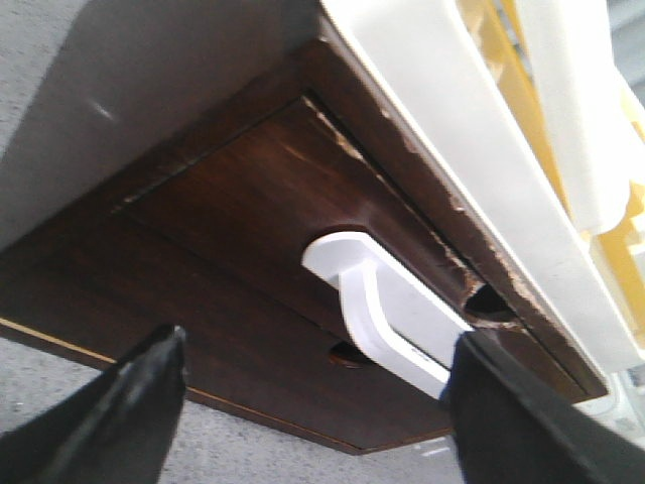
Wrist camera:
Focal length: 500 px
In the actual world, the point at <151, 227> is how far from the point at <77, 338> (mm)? 100 mm
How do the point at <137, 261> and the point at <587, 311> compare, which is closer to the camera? the point at <137, 261>
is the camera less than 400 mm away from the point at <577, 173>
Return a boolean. true
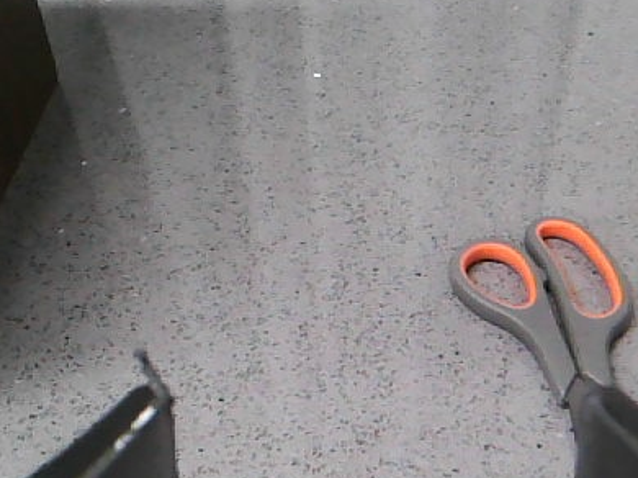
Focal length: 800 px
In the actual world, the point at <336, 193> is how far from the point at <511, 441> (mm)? 164 mm
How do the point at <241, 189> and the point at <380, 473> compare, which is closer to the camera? the point at <380, 473>
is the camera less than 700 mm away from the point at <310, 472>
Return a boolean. true
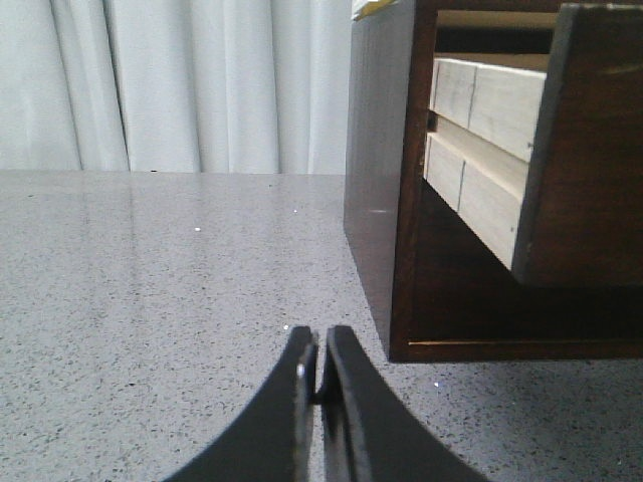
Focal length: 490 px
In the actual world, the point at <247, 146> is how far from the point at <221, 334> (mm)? 463 mm
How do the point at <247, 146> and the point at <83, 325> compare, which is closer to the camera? the point at <83, 325>
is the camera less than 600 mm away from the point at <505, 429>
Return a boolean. true
